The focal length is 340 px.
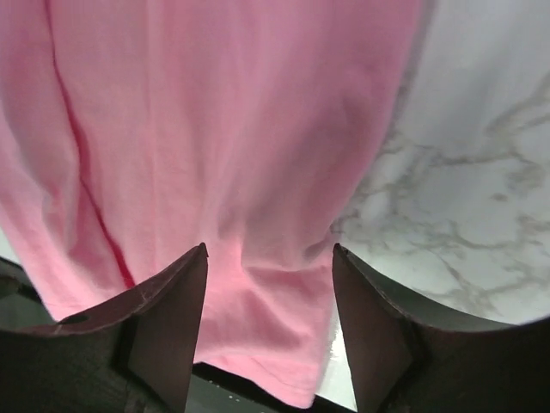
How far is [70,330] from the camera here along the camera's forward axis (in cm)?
6.0

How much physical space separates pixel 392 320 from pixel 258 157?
3.45 inches

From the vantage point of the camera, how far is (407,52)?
11.0cm

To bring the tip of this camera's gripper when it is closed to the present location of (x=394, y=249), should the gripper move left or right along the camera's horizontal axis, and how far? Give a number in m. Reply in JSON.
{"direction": "right", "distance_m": 0.055}

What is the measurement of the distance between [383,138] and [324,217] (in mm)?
42

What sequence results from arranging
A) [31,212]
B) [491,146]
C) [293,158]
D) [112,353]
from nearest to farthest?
[112,353], [491,146], [293,158], [31,212]

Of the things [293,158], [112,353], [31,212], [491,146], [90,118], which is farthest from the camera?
[31,212]

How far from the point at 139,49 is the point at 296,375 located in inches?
7.44

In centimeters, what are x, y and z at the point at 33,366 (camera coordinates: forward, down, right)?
(4.7, 2.3, -3.4)

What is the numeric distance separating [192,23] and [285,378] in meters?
0.193

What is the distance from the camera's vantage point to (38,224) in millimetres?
213

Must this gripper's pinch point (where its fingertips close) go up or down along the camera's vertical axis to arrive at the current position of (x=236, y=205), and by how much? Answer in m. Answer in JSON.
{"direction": "up", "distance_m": 0.022}

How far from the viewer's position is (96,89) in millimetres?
157

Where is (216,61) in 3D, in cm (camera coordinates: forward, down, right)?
(13.2, -5.8, -2.3)

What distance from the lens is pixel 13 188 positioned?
0.205 m

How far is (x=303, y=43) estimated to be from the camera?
118 millimetres

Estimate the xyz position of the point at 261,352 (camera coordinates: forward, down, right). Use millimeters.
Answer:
(191, 82, -7)

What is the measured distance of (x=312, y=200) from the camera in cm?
14.5

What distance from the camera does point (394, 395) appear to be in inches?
2.95

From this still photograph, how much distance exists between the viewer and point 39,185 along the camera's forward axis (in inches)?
7.15

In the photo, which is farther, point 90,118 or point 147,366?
point 90,118

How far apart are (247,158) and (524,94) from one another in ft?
0.328

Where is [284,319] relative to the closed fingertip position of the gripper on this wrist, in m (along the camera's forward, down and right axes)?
(0.030, 0.039, 0.008)

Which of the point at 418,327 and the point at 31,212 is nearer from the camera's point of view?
the point at 418,327

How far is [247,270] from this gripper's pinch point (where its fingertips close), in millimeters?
26

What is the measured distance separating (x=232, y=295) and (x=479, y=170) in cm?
13.4

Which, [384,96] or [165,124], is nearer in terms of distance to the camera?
[384,96]
